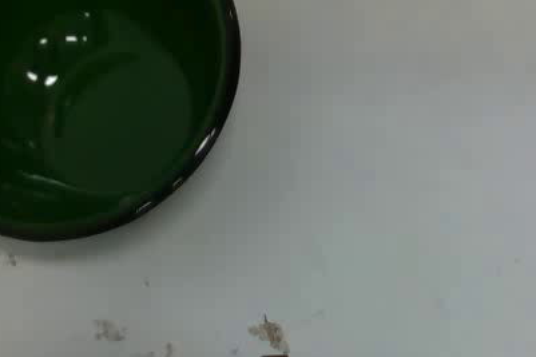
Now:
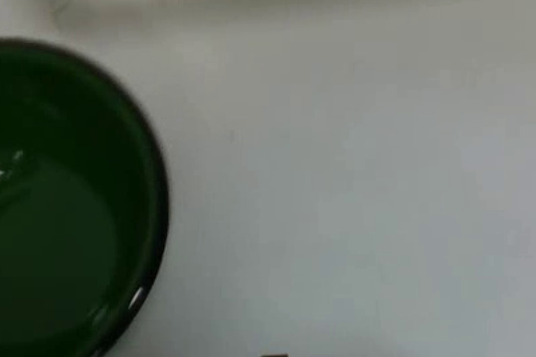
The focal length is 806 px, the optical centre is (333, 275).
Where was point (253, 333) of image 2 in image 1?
[324, 149]
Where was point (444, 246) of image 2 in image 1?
[488, 40]
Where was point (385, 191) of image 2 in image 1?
[424, 2]
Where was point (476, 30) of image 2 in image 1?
out of view
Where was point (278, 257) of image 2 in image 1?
[335, 79]
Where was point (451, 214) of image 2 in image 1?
[489, 10]
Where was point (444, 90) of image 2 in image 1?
out of view
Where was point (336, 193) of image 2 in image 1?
[378, 12]
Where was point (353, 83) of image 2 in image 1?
out of view
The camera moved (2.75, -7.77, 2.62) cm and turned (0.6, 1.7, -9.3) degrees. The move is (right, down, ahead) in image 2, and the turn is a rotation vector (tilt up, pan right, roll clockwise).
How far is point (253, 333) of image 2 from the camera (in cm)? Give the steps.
In image 1: (324, 149)
Lens distortion: small
With the camera's turn undone = (324, 149) rotated by (-0.6, -1.7, 9.3) degrees = (320, 156)
Disparity in y = 156 − 333 = -177 px
Pixels from centre = 156 − 275 = -119 px
Depth = (focal length × move down − pixels from centre × move ahead) / disparity = (806 × (-7.77) − (-119) × 2.62) / (-177) = (-6262.62 − (-311.78)) / (-177) = -5950.84 / (-177) = 33.6 cm
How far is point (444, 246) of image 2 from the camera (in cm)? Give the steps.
In image 1: (488, 40)
Lens distortion: small
With the camera's turn undone = (488, 40) rotated by (-0.6, -1.7, 9.3) degrees = (498, 76)
Disparity in y = 76 − 246 = -170 px
Pixels from centre = 76 − 275 = -199 px
Depth = (focal length × move down − pixels from centre × move ahead) / disparity = (806 × (-7.77) − (-199) × 2.62) / (-170) = (-6262.62 − (-521.38)) / (-170) = -5741.24 / (-170) = 33.8 cm
